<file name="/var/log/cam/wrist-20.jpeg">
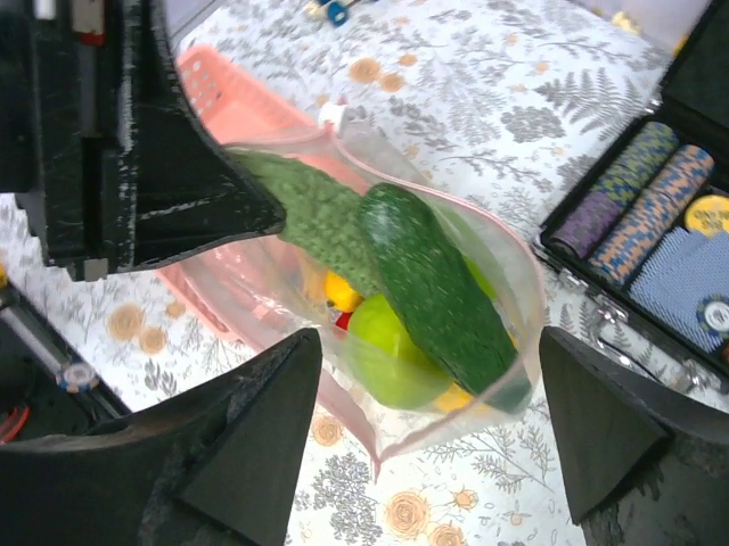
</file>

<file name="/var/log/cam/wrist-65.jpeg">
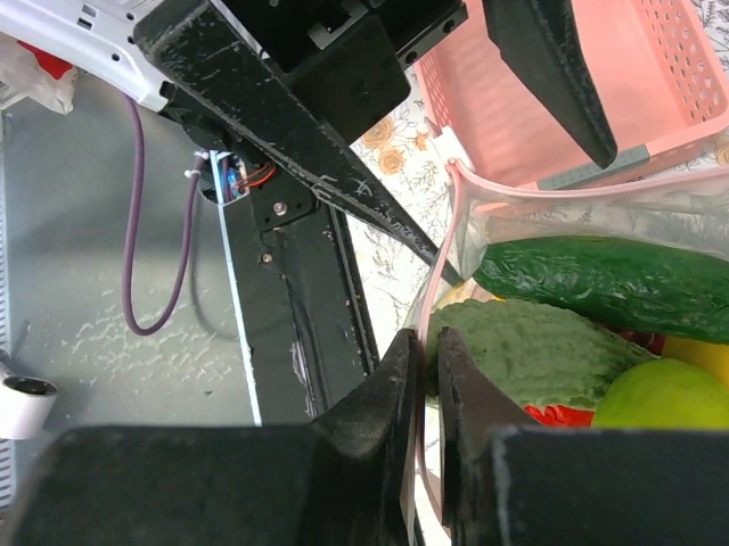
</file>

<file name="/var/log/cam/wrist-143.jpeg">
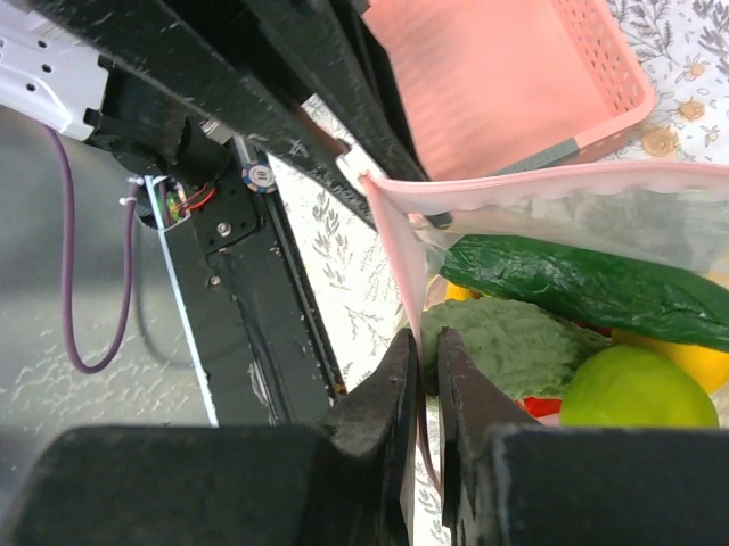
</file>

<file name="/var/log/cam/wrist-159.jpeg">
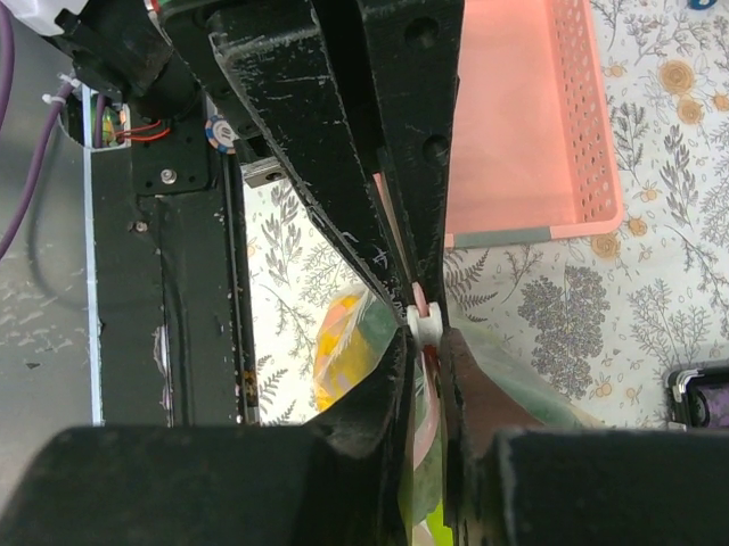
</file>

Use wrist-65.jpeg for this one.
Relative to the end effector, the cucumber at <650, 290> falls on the right.
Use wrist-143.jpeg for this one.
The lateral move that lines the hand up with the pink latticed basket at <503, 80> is 0.070 meters to the right.
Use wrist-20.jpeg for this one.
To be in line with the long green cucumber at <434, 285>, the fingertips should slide 0.002 meters to the right.
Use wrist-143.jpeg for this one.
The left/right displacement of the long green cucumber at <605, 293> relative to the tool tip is 0.061 meters to the right.
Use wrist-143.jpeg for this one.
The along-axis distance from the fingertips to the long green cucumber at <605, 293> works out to 0.024 meters.
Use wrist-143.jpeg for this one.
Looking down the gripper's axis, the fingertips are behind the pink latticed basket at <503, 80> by 0.369 meters.
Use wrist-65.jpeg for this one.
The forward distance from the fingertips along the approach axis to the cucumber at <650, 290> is 0.027 meters.
